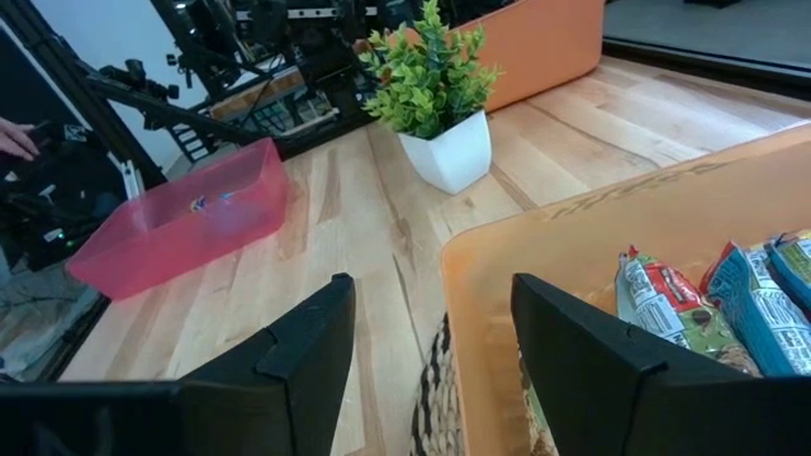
**How far in the gripper's pointing direction does the pale orange tray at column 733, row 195 lie beyond the fingertips? Measure in m. Tell me briefly.**
Approx. 0.110 m.

**How far in the gripper's pointing direction does the white pot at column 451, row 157 lie beyond the fingertips? Measure in m. Tell me briefly.**
Approx. 0.286 m.

**How far in the gripper's pointing direction does the pink bin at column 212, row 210 lie beyond the fingertips? Measure in m. Tell me briefly.**
Approx. 0.350 m.

**How far must the arm move sideways so the gripper is aligned with the pink bin? Measure in m. Tell me briefly.**
I'd say 0.230 m to the left.

**lateral delta fingertips to the white pot
Measure in m. Tell me briefly.**
0.034 m to the right, roughly.

**How far should you strafe to line up with the pale orange tray? Measure in m. Tell me briefly.**
0.162 m to the right.

